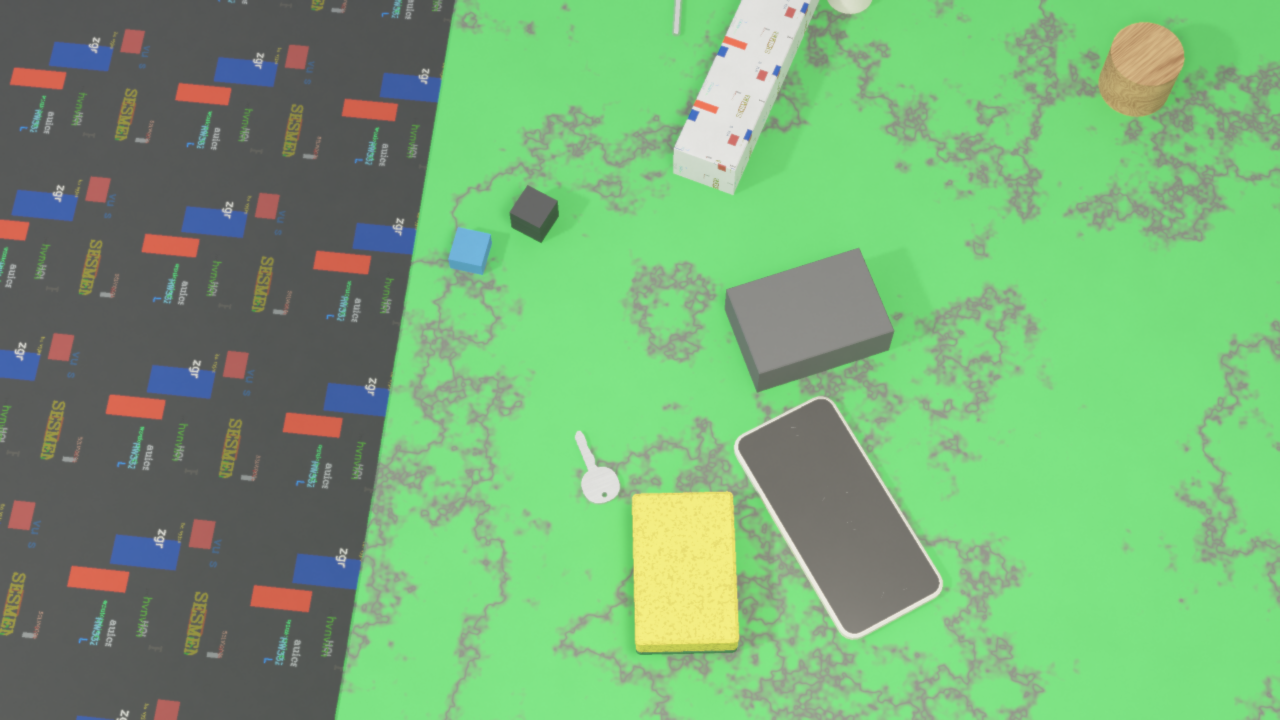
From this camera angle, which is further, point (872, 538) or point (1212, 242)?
point (1212, 242)

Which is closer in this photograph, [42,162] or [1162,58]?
[1162,58]

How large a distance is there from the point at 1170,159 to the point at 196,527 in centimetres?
107.9

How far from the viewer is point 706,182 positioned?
4.689 feet

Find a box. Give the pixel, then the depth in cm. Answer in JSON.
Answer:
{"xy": [808, 319], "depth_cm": 135.7}

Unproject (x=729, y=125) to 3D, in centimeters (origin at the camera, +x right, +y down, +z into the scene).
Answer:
(6.1, -16.0, 140.9)

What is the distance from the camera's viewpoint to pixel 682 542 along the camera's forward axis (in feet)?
4.29

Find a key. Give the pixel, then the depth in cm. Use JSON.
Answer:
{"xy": [596, 477], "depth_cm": 134.9}

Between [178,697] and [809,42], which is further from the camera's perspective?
[178,697]

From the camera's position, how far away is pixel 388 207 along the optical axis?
7.258 feet

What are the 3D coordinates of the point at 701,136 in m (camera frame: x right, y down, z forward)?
(0.042, -0.152, 1.406)

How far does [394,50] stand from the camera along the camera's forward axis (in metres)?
2.29

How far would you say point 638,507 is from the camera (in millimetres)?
1315

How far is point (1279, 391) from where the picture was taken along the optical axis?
1374 millimetres

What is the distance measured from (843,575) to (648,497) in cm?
13.4

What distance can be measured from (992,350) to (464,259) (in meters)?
0.36

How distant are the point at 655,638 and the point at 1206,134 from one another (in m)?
0.54

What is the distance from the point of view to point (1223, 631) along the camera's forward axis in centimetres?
131.2

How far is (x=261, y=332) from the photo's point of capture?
7.079 feet
